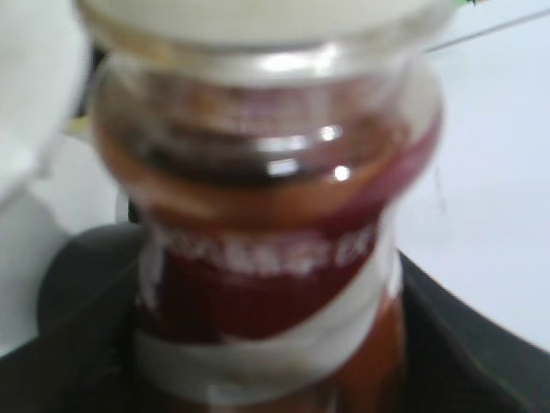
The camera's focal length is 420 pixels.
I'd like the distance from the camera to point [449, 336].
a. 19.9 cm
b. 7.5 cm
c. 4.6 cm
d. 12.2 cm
b
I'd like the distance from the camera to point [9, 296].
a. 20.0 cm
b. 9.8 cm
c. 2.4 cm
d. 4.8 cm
a
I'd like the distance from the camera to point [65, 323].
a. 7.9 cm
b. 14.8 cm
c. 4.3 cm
a
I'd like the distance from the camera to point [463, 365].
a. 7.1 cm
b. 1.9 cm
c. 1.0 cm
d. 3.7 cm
a
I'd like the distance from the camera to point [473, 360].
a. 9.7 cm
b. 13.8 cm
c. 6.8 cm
c
